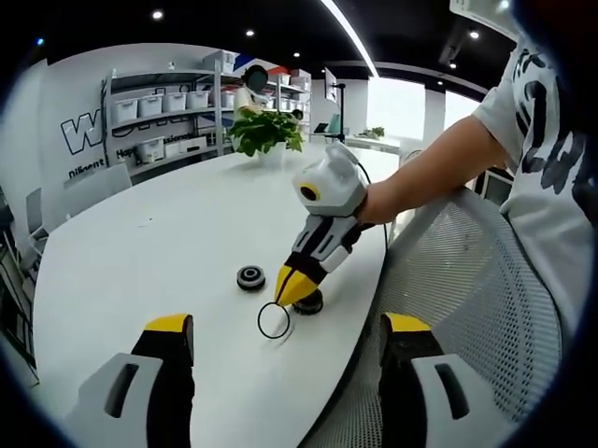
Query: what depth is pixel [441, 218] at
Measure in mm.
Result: 266 mm.
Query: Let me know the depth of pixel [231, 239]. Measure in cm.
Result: 39.6 cm.
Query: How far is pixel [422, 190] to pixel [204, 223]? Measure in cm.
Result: 46.5 cm.
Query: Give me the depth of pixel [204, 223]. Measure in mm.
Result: 456 mm.
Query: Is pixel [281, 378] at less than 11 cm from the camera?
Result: No.
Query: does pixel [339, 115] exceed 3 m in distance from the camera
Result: No.
